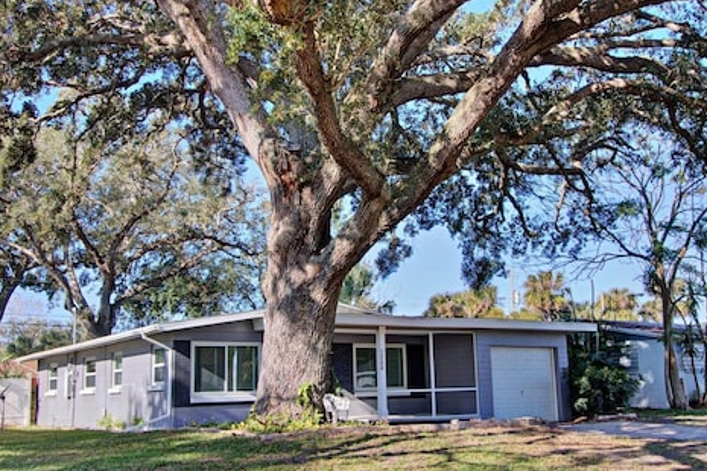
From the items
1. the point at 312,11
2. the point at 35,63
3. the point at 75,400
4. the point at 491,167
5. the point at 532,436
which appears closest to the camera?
the point at 312,11

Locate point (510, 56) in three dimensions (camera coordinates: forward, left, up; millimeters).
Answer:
(10457, -2225, 2533)

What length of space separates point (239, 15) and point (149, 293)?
2481cm

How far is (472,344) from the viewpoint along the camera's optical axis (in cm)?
1920

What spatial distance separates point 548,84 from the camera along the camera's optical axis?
1561cm

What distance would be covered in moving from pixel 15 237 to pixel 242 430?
18.6 m

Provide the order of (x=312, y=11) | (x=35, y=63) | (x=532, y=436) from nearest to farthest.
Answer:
(x=312, y=11)
(x=532, y=436)
(x=35, y=63)

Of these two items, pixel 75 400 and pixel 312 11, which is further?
pixel 75 400

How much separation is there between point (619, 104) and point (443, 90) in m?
3.88

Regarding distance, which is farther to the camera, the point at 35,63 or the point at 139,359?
the point at 139,359

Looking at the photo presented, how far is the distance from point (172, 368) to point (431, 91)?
838cm

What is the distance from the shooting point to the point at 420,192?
433 inches

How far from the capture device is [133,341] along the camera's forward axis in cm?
1833

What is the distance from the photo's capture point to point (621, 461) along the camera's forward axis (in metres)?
9.60

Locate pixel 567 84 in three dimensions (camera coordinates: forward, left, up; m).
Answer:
(15.62, -4.56, 3.21)

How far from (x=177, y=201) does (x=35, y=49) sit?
1309cm

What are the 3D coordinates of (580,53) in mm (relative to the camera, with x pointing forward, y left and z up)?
(12751, -3929, 3146)

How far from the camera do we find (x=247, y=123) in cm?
1226

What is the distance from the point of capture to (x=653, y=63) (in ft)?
41.4

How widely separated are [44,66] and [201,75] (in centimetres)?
345

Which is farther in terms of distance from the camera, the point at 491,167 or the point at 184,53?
the point at 491,167

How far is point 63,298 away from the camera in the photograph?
3121 centimetres

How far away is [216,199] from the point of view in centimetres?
2623
